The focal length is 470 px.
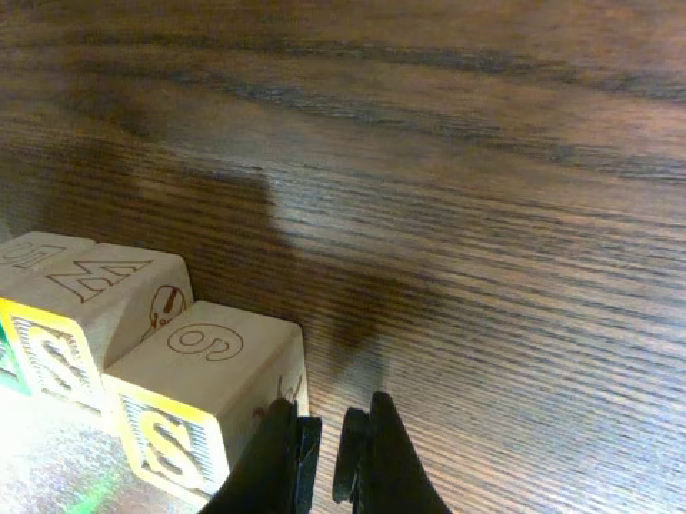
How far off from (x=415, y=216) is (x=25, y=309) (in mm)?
80

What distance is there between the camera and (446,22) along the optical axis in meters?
0.068

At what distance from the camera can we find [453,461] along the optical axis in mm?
102

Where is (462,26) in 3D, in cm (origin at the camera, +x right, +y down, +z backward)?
(1.7, -3.3, -6.7)

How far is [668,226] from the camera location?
68mm

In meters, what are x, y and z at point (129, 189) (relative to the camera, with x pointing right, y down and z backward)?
(-0.052, -0.016, -0.108)

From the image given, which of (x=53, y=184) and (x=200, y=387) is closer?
(x=200, y=387)

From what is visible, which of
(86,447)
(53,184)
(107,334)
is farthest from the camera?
(86,447)

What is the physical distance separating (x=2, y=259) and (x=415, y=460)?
0.106 m

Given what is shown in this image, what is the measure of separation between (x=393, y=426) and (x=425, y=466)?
0.032 meters

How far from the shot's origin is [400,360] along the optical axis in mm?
96

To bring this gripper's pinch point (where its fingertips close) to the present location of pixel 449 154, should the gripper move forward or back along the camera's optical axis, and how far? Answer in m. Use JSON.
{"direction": "back", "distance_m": 0.019}

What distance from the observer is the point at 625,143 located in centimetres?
6.6

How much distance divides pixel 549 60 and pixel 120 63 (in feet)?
0.267

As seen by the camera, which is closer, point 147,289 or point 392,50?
point 392,50

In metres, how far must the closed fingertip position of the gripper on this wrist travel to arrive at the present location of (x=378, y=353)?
0.022

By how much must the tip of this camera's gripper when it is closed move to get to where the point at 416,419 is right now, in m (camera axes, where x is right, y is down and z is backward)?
(0.025, 0.000, -0.007)

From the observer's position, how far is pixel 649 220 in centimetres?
6.9

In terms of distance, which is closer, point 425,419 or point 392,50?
point 392,50

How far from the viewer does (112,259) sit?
106 mm

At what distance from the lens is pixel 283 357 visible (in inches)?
3.79

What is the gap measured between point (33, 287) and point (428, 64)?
91mm

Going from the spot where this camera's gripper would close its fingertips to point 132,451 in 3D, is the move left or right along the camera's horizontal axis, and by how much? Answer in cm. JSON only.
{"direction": "left", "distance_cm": 3.6}

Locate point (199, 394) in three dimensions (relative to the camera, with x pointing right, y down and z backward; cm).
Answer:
(-2.6, 2.5, -8.2)

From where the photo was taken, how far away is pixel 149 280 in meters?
0.098

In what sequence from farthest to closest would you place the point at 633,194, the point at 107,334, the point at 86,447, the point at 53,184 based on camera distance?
the point at 86,447 > the point at 53,184 > the point at 107,334 > the point at 633,194

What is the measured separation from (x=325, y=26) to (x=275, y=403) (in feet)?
0.222
